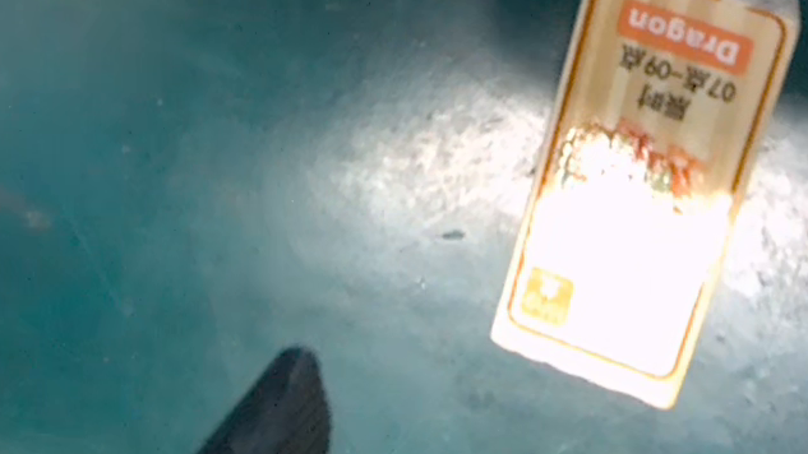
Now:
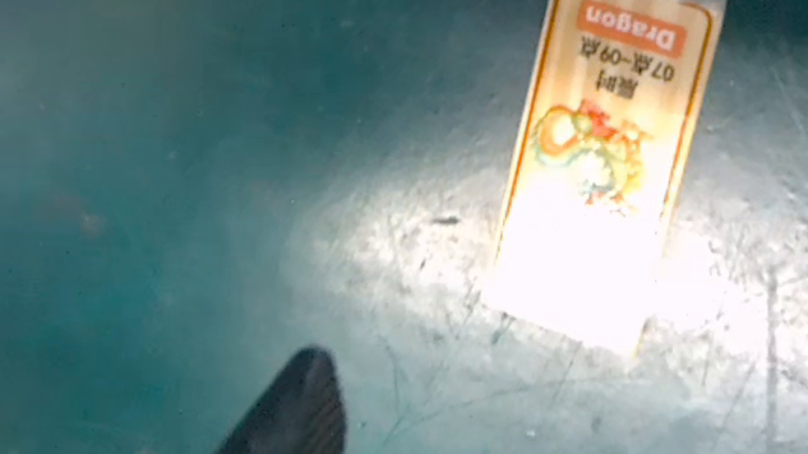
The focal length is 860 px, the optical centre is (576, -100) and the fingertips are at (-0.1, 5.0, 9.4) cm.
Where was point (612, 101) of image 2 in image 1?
[657, 121]
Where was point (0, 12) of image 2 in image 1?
out of view
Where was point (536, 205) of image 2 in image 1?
[560, 234]
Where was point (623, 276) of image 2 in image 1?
[661, 317]
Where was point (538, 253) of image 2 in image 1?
[560, 285]
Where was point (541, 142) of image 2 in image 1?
[569, 163]
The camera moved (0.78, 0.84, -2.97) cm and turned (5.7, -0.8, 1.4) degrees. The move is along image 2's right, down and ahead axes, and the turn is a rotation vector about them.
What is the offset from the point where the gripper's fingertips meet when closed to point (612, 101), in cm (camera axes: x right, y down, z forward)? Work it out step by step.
Same point in image 1: (657, 121)
Lens distortion: small
With the camera's turn undone = (657, 121) rotated by (-5.7, 0.8, -1.4) degrees = (678, 213)
Shift in y = 213 − 101 = 112 px
Pixels from centre = 213 − (-100) = 313 px
Depth = (focal length × move down − pixels from centre × move ahead) ÷ shift = (860 × 0.84 − 313 × (-2.97)) ÷ 112 = (722.4 − (-929.61)) ÷ 112 = 1652.01 ÷ 112 = 14.8 cm
Right of the camera ≈ 0.6 cm
Down from the camera ≈ 3.2 cm
Offset = (right, down, depth) − fingertips = (0.6, 3.2, 14.8) − (-0.1, 5.0, 9.4) = (0.7, -1.8, 5.4) cm
Between the fingers? no
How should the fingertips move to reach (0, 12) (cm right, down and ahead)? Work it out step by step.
Same point in image 1: out of view, so can't triangulate
Depth ≈ 18.1 cm
Right of the camera ≈ -12.1 cm
Down from the camera ≈ 2.2 cm
Offset = (right, down, depth) − fingertips = (-12.1, 2.2, 18.1) − (-0.1, 5.0, 9.4) = (-12.0, -2.8, 8.7) cm
Between the fingers? no
